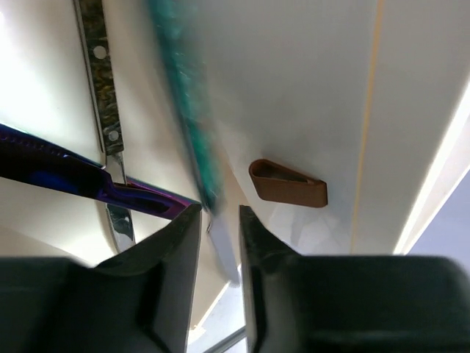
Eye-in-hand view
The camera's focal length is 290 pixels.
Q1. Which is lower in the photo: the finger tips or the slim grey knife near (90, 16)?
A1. The finger tips.

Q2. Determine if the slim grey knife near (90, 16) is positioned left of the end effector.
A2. Yep.

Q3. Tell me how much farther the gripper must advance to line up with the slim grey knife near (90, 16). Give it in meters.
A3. 0.069

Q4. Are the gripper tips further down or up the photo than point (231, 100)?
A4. Down.

